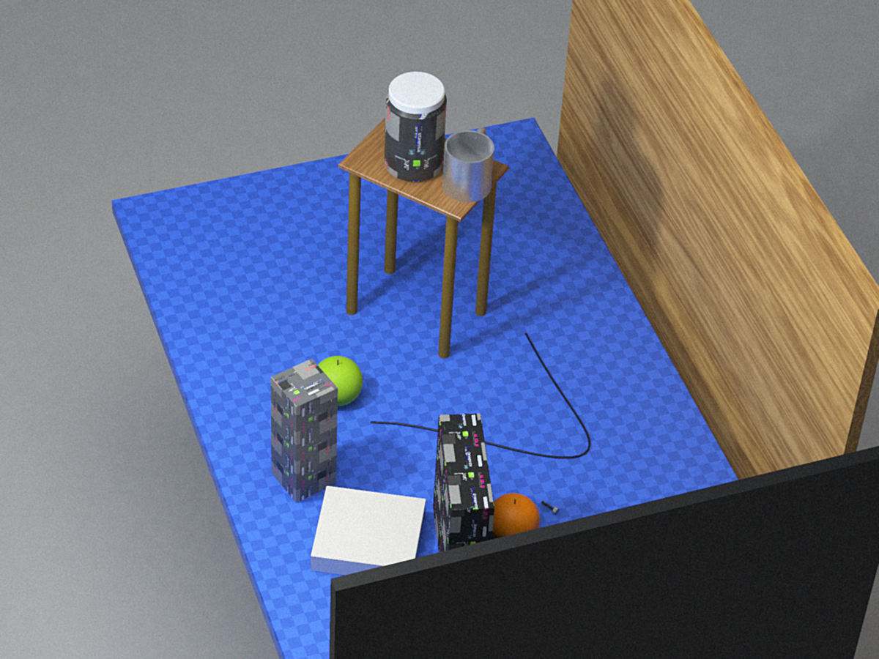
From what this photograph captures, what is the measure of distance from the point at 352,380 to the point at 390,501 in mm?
228

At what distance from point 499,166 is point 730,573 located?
0.806 meters

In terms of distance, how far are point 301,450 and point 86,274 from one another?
1605mm

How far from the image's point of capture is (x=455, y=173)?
3660 mm

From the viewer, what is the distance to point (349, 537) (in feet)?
11.784

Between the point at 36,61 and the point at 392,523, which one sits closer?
the point at 392,523

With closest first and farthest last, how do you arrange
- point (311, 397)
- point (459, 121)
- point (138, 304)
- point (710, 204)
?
point (311, 397)
point (710, 204)
point (138, 304)
point (459, 121)

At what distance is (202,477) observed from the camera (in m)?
4.723

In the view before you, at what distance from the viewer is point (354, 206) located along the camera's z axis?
3.791m

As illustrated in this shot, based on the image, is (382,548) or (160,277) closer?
(382,548)

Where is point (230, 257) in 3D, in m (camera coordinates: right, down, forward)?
(-0.337, -0.116, 4.037)

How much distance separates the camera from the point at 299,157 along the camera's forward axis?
17.626 feet

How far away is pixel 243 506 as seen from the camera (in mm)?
3669

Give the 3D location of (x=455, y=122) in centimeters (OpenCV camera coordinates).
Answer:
(3.6, -45.2, 547.6)

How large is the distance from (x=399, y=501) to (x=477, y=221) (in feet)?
2.141

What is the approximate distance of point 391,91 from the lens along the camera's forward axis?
363.5cm

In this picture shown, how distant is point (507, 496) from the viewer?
142.35 inches
